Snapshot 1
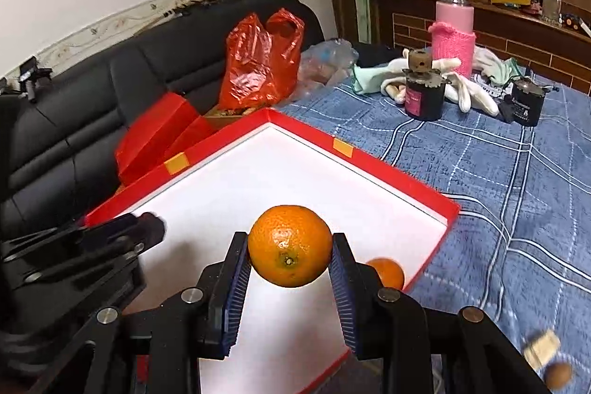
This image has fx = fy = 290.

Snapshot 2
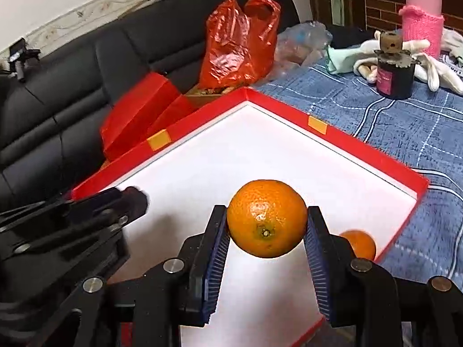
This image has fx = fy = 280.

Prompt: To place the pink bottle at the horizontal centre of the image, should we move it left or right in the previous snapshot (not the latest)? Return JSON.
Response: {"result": "left"}

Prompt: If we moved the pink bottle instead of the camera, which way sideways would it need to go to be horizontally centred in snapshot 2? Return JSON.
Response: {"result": "left"}

